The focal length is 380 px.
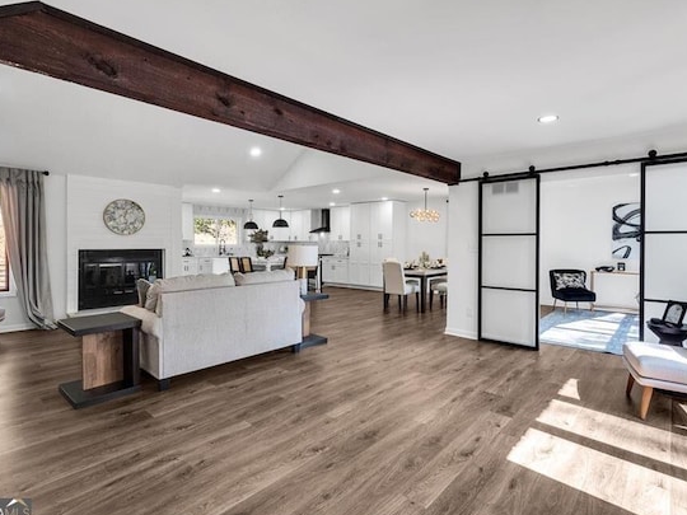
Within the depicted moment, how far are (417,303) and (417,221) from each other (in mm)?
3593

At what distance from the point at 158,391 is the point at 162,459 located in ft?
4.00

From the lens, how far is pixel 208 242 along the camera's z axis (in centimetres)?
1105

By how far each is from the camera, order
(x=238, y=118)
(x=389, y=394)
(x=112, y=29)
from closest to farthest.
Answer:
(x=112, y=29)
(x=238, y=118)
(x=389, y=394)

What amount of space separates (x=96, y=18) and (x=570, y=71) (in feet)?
9.14

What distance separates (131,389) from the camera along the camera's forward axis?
3358 mm

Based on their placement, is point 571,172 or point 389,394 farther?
point 571,172

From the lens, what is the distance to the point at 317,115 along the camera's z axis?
3.24 m

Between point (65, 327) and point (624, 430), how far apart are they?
435 cm

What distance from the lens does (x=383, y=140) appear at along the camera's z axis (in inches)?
156

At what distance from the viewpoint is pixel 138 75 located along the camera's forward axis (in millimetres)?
2186

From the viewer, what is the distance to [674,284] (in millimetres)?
3657

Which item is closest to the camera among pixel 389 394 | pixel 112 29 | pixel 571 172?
pixel 112 29

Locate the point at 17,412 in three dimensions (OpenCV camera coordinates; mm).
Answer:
(-2478, 1180, 2991)

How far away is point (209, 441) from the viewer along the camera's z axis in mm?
2547

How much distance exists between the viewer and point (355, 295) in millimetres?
9207

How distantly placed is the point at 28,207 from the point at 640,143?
7.95 metres

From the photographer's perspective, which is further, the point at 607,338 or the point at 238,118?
the point at 607,338

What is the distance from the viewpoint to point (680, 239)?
11.9 ft

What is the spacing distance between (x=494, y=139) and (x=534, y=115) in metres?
0.80

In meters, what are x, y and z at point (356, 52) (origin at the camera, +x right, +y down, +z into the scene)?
(0.08, -1.23, 2.26)

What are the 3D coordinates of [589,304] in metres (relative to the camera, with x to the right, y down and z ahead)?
(4.89, 0.93, 7.34)

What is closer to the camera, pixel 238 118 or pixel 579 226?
pixel 238 118
